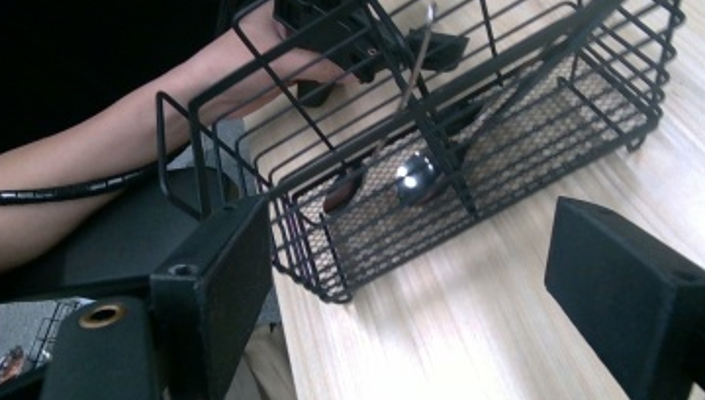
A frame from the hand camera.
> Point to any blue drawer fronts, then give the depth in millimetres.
I can't spot any blue drawer fronts.
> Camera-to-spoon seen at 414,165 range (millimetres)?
253 millimeters.
